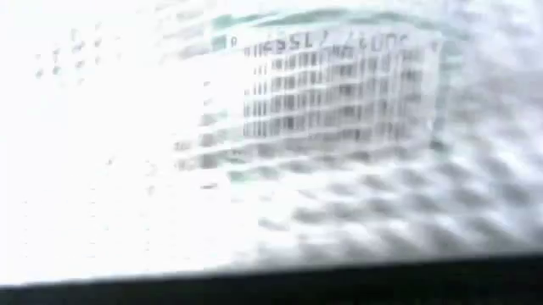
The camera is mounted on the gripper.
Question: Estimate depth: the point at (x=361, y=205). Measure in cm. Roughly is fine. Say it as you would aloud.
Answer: five centimetres

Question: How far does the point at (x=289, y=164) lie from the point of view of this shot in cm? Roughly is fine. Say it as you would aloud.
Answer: five centimetres

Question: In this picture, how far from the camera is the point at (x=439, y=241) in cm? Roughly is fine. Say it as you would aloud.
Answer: five centimetres

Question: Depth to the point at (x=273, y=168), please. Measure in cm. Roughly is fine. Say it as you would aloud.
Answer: five centimetres

